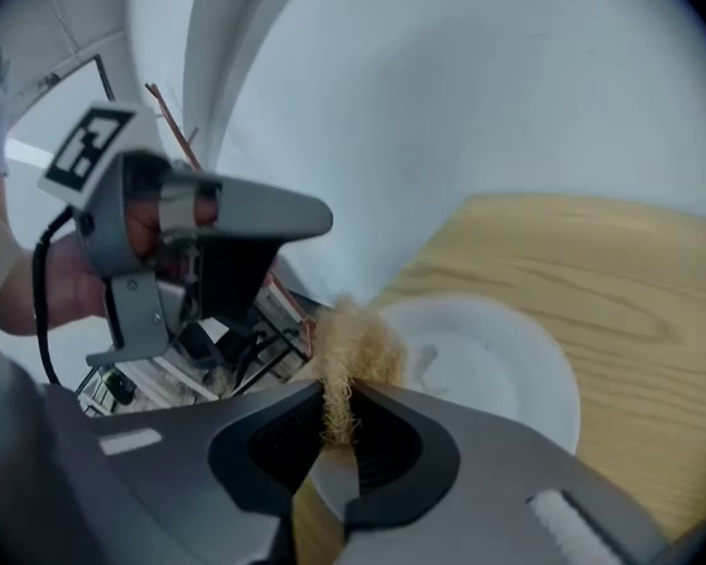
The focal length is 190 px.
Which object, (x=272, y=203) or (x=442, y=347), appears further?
(x=442, y=347)

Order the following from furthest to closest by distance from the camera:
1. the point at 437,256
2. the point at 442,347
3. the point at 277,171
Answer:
the point at 277,171
the point at 437,256
the point at 442,347

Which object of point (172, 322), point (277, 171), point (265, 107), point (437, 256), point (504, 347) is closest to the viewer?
point (172, 322)

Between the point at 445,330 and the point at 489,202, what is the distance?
26.3 cm

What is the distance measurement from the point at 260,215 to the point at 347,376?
99mm

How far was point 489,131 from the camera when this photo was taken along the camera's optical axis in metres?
0.226

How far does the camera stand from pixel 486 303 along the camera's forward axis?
12.6cm

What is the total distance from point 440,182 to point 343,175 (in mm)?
262

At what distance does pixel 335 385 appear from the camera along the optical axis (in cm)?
9.3

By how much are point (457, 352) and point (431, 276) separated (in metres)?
0.095

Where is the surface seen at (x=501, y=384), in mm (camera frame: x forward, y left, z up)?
(92, -87, -59)

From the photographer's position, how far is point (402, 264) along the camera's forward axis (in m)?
0.570

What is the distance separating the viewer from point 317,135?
1.443 feet

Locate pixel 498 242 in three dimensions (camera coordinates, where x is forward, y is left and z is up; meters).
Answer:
(0.192, -0.164, 0.045)

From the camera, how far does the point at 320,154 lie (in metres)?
0.484

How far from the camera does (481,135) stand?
0.238 meters

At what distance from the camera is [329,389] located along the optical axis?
92 millimetres

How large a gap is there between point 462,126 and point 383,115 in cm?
15.3

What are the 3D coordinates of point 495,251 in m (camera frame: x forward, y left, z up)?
(0.184, -0.152, 0.033)

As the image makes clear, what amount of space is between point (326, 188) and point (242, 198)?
0.538 metres

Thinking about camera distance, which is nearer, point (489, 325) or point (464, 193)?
point (489, 325)

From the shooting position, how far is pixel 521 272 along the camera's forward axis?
0.147 m

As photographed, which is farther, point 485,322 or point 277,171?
point 277,171
